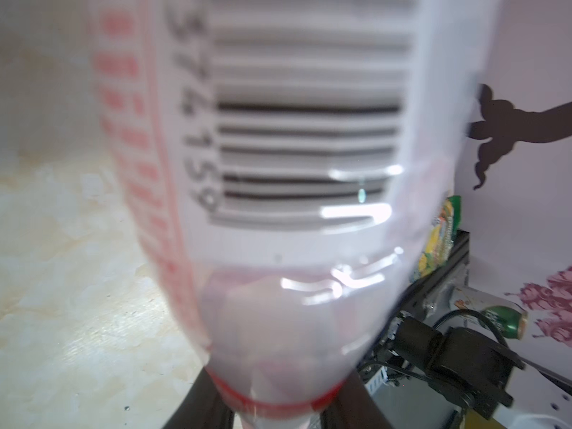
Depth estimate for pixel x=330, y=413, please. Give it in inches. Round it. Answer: The camera sees pixel x=330, y=413 at a depth of 3 in.
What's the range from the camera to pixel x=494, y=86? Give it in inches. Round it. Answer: Pixel x=494, y=86 has a depth from the camera of 19 in.
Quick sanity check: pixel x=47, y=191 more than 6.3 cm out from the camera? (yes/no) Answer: Yes.
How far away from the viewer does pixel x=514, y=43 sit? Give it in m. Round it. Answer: From the lens, pixel x=514, y=43 is about 0.43 m away.
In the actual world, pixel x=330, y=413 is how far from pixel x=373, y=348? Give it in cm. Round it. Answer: The direct distance between pixel x=330, y=413 and pixel x=373, y=348 works out to 39 cm.
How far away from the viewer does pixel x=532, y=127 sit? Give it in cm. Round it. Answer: Pixel x=532, y=127 appears at a camera distance of 45 cm.
